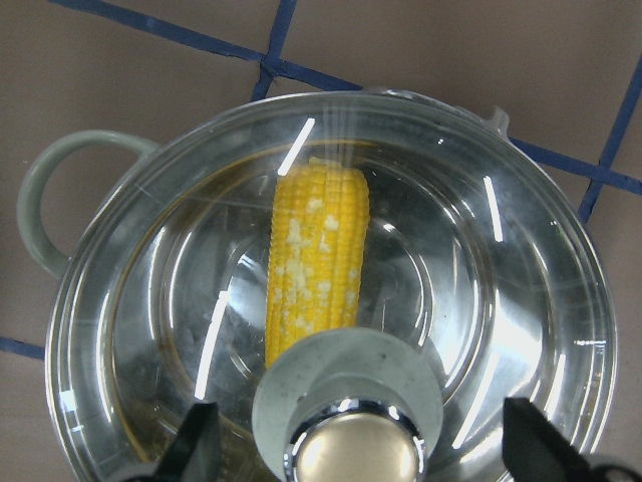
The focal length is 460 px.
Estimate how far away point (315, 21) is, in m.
0.30
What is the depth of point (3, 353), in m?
0.33
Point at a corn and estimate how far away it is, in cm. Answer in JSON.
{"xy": [319, 215], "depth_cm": 22.5}
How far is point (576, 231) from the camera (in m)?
0.20
